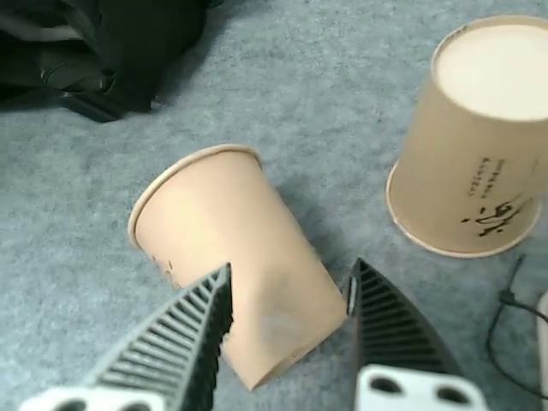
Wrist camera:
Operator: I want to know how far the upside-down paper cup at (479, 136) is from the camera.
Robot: 13.7 centimetres.
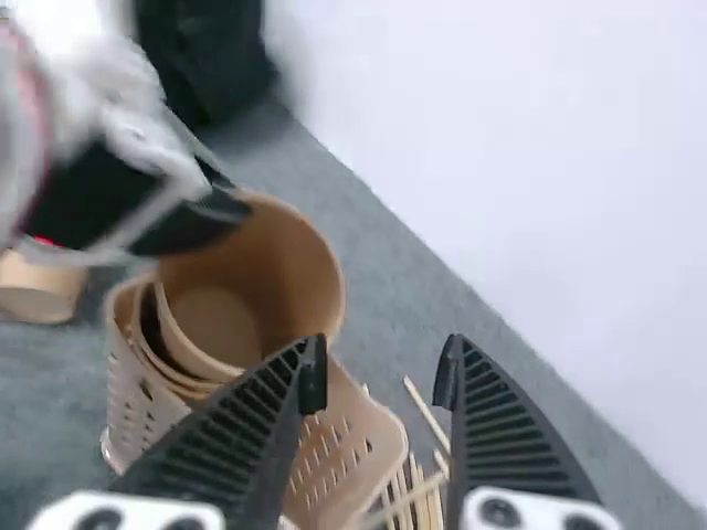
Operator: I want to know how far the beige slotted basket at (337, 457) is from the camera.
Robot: 28.1 centimetres.
